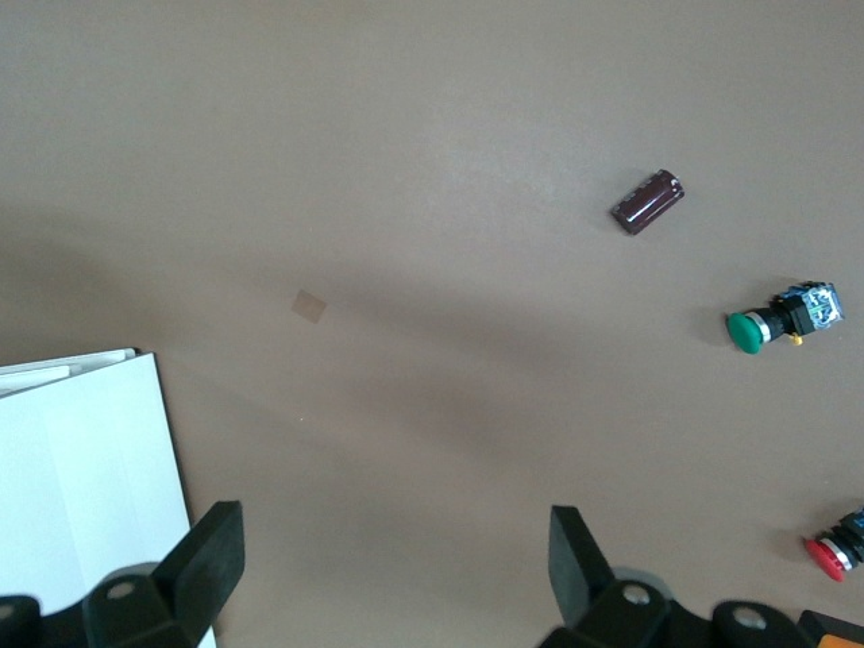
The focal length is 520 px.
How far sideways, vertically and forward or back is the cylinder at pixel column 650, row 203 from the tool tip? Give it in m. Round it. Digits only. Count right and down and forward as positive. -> (0.19, -0.13, 0.28)
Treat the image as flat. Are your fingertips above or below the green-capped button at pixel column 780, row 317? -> below
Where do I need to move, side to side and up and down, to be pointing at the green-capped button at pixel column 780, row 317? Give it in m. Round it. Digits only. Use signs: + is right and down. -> (0.30, -0.03)
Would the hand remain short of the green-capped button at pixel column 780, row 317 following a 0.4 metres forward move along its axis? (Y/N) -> N
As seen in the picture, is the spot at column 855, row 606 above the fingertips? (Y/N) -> N
